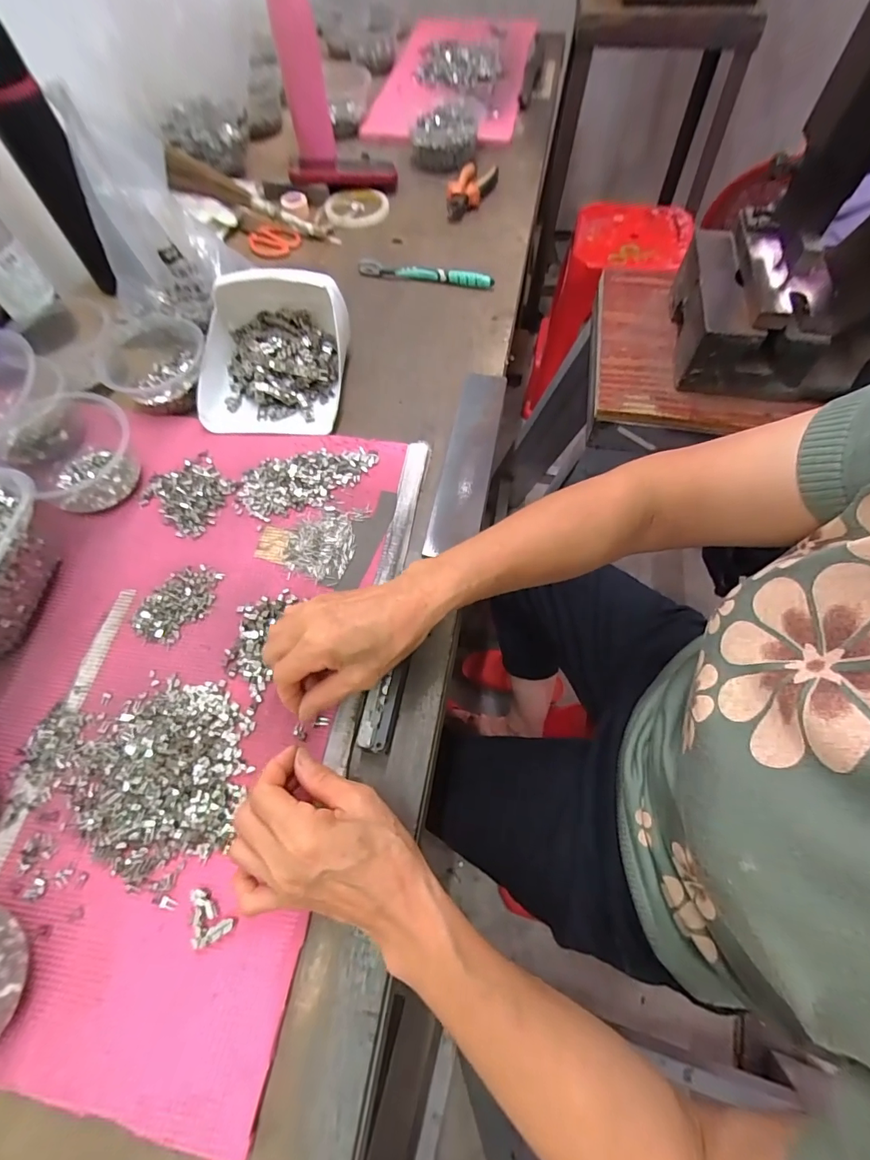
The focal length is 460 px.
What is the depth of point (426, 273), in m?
0.62
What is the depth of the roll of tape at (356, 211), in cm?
73.0
